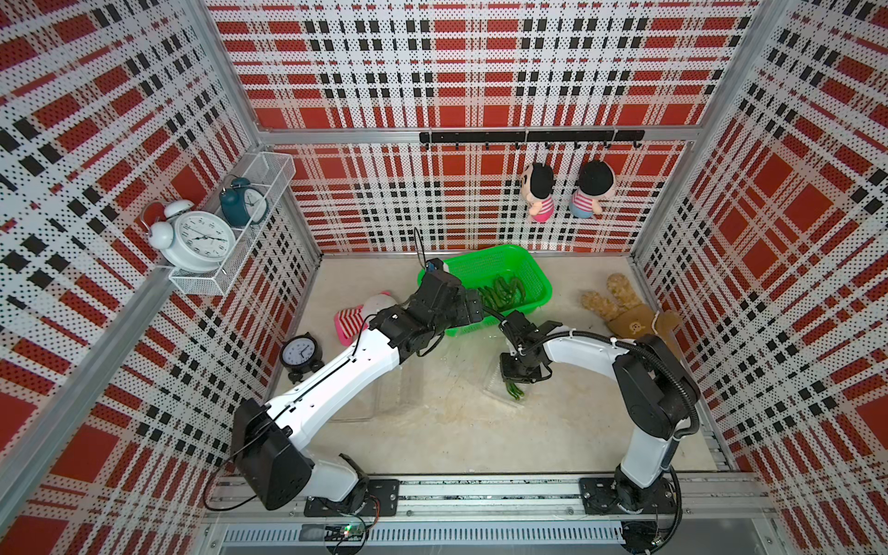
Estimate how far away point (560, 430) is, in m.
0.85
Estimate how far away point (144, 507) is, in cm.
60.0
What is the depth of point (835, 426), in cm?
61.5
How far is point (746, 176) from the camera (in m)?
0.80
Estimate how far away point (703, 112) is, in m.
0.89
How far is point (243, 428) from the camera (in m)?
0.41
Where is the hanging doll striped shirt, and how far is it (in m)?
(596, 180), 0.940 m
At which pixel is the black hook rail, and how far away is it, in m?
(484, 137), 0.901 m
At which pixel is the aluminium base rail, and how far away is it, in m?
(435, 517), 0.735 m
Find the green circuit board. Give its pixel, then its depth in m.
(344, 532), 0.703 m
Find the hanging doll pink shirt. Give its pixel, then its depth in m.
(538, 180), 0.936 m
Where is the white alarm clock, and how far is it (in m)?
(188, 240), 0.623 m
